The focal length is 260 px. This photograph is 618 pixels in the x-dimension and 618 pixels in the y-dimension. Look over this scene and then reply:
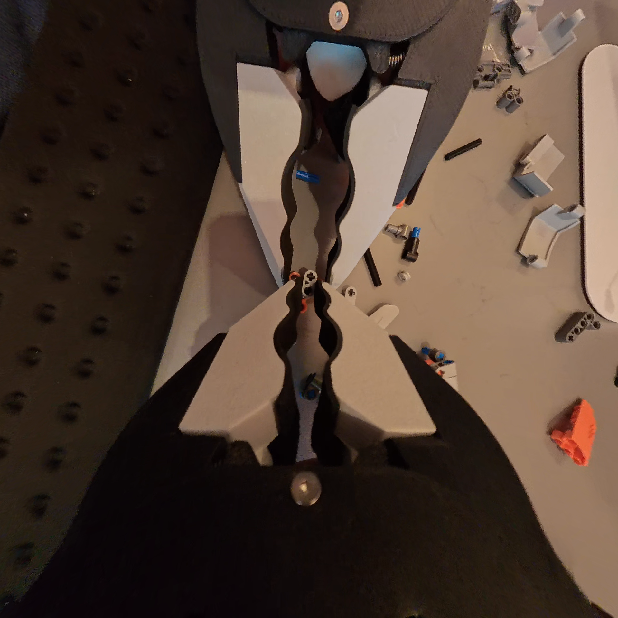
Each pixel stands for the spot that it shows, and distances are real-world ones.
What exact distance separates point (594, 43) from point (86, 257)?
16.07 inches

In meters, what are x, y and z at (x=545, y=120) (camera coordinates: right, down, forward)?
(0.186, -0.148, 0.204)

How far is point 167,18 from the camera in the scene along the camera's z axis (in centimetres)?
14.2

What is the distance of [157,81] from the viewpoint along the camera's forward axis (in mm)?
140

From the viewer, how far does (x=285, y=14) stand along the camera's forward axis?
80 millimetres

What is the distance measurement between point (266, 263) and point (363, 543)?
0.145 metres

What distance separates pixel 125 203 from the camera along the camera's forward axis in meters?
0.135

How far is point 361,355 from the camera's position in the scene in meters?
0.085

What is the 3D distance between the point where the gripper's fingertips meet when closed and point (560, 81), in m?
0.268

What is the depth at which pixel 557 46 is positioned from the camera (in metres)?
0.201

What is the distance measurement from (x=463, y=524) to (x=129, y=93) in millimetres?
216

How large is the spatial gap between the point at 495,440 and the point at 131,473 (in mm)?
82

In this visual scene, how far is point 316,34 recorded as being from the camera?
3.36 inches

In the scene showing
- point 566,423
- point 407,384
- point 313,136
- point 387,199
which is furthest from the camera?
point 566,423

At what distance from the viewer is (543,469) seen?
0.185 meters

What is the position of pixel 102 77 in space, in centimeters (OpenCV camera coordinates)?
(-10.8, -12.1, 13.6)

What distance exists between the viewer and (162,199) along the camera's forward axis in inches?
5.48

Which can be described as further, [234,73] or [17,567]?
[17,567]

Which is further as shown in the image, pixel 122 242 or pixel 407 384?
pixel 122 242

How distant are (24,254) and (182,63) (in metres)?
0.130

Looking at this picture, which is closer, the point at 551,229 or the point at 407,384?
the point at 407,384

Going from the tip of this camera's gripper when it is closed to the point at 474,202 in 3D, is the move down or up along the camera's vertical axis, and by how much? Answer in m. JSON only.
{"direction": "up", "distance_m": 0.063}

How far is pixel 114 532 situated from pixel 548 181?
0.302 m

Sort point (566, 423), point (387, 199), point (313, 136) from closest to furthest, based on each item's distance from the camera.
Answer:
point (387, 199) < point (313, 136) < point (566, 423)

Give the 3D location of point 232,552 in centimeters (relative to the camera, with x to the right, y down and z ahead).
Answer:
(-1.2, 3.9, 4.2)

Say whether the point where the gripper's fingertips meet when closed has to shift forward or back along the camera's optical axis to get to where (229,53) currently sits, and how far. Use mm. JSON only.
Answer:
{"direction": "back", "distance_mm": 62}

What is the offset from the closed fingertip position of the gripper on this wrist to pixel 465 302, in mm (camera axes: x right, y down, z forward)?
(111, 10, 32)
